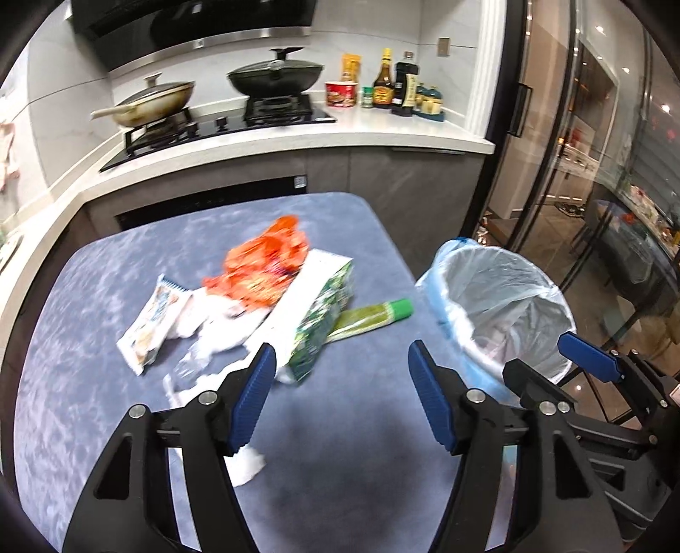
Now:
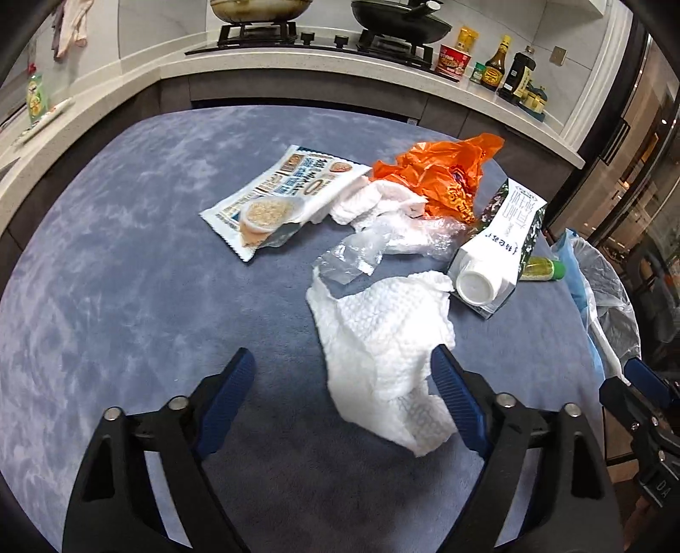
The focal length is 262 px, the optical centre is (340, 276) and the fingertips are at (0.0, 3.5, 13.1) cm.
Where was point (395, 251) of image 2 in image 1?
[219, 350]
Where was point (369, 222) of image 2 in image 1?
[203, 330]
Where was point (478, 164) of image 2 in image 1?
[289, 243]
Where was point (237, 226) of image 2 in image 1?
[134, 351]
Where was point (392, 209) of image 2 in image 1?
[218, 316]
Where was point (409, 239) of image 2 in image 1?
[230, 337]
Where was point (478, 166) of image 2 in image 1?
[290, 244]
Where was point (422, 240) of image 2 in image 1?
[240, 334]
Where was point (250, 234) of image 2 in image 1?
[138, 357]
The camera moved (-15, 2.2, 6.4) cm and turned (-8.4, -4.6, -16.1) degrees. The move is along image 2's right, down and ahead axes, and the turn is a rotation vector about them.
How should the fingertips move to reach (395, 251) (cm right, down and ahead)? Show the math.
Same point in image 1: (219, 350)
Lens distortion: too large to triangulate
Depth by eye ~ 18.6 cm
Right of the camera = (x - centre x) * depth / focal length = (395 - 340) * 18.6 / 262 = 3.9 cm
Down from the camera = (y - centre y) * depth / focal length = (251 - 276) * 18.6 / 262 = -1.8 cm
From the fingertips = (right, down, depth) - fingertips = (3.9, -1.8, 18.6) - (0.0, 3.5, 13.1) = (3.9, -5.3, 5.5) cm
Between the fingers? no
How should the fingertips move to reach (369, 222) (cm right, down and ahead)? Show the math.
Same point in image 1: (203, 330)
Lens distortion: too large to triangulate
Depth by eye ~ 19.6 cm
Right of the camera = (x - centre x) * depth / focal length = (369 - 340) * 19.6 / 262 = 2.2 cm
Down from the camera = (y - centre y) * depth / focal length = (222 - 276) * 19.6 / 262 = -4.0 cm
From the fingertips = (right, down, depth) - fingertips = (2.2, -4.0, 19.6) - (0.0, 3.5, 13.1) = (2.2, -7.5, 6.5) cm
Between the fingers? no
